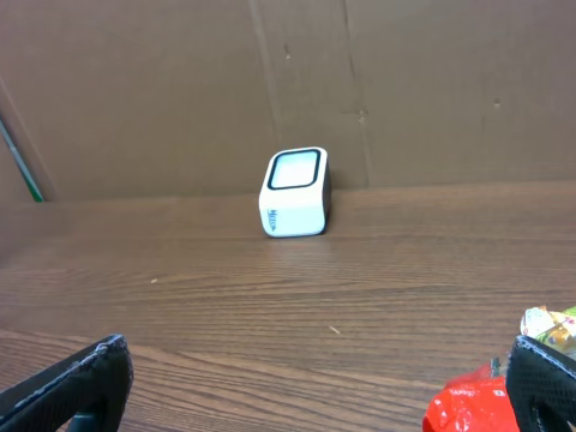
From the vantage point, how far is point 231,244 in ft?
1.841

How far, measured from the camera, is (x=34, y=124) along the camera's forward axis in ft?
2.952

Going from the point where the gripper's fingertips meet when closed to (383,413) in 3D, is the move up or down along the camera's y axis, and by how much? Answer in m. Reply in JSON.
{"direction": "down", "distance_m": 0.107}

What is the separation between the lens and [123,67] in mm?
732

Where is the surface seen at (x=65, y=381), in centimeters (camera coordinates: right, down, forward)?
(-4.1, 3.1, 7.5)

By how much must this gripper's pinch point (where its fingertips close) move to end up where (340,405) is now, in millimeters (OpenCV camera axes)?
(32, 107, 193)

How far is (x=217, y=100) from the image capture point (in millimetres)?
681

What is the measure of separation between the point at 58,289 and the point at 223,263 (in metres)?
0.236

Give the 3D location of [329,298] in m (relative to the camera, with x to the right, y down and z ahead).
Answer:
(0.043, 0.085, 0.402)

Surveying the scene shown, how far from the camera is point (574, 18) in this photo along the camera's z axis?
43.6 cm

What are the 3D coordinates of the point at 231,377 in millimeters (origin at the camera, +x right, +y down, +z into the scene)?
(-48, 138, 338)

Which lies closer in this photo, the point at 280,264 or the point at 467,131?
the point at 280,264

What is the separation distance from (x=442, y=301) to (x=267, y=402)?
18.3cm

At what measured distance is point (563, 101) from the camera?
0.477 meters

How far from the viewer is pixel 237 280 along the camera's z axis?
47.3 cm

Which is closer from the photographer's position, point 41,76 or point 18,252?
point 18,252

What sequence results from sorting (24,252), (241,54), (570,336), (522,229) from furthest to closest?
(24,252), (241,54), (522,229), (570,336)

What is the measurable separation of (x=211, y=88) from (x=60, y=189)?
1.734 feet

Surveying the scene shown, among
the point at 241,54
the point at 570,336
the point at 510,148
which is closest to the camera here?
the point at 570,336

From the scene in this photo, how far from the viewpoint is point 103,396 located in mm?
87

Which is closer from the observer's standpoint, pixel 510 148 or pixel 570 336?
pixel 570 336

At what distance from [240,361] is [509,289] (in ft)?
0.845

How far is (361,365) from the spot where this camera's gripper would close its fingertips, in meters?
0.244

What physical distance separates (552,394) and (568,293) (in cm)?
32.5

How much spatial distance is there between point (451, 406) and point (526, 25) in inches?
18.66

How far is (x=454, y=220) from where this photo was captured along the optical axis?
48.4 centimetres

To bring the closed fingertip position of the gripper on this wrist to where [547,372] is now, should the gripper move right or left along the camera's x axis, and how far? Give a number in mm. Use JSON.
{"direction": "right", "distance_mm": 46}
